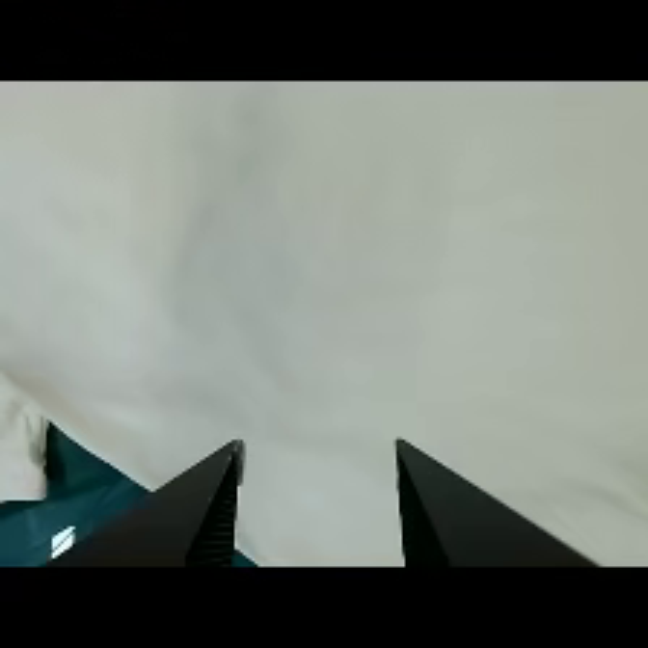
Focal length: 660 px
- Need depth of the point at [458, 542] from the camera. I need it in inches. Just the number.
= 5.1
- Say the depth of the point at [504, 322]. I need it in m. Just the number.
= 0.298
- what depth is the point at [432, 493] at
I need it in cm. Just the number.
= 14.5
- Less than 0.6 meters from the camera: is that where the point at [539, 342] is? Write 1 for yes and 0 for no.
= 1
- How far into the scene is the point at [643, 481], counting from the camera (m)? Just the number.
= 0.278
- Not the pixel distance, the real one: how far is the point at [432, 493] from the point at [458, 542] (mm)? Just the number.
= 17
